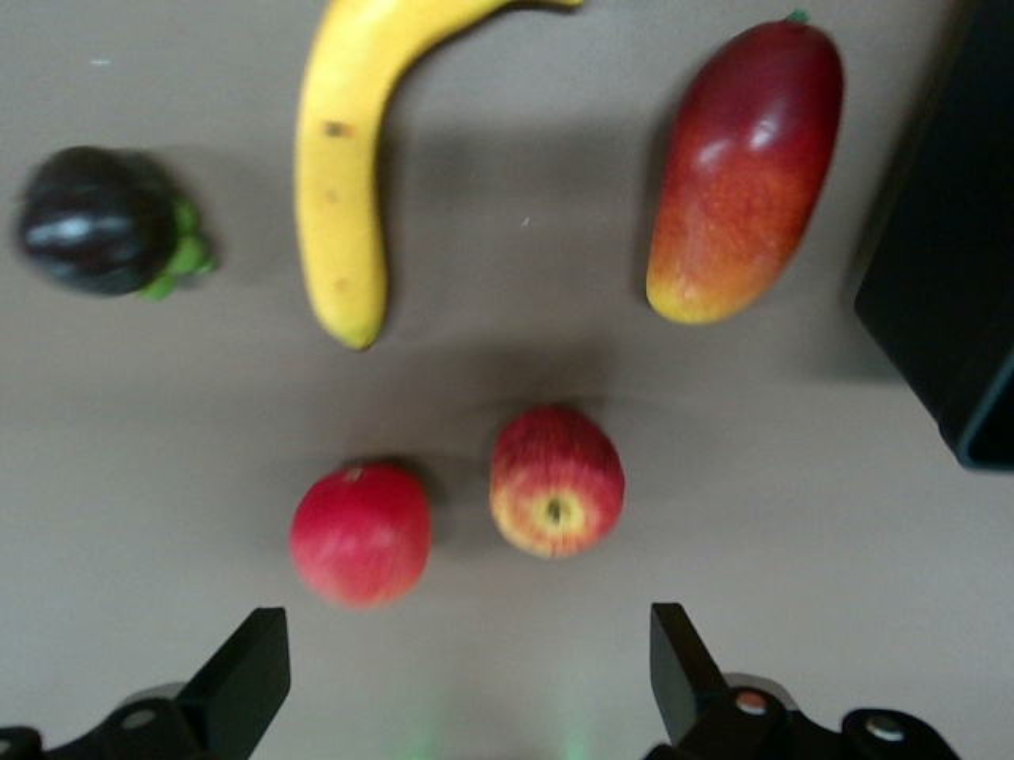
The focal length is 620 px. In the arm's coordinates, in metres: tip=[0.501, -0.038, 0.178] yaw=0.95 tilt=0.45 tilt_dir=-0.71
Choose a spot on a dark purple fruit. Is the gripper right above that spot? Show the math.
Dark purple fruit: pixel (95, 222)
Where the gripper would land: (504, 329)
Offset right in the image: about -0.160 m
Offset up in the image: about 0.072 m
Image right, in the arm's axes = (cos(yaw), sin(yaw)) = (cos(0.95), sin(0.95)) = (0.582, 0.813)
Image up, in the arm's axes = (-sin(yaw), cos(yaw)) = (-0.813, 0.582)
Move = offset right * image right + offset up * image up = -0.160 * (0.582, 0.813) + 0.072 * (-0.813, 0.582) = (-0.152, -0.088) m
Target = tip + move = (0.501, -0.038) + (-0.152, -0.088) = (0.349, -0.126) m
Distance to move = sqrt((-0.152)^2 + (-0.088)^2) = 0.176 m
Lined up (within 0.02 m)? 0.176 >= 0.02, so no
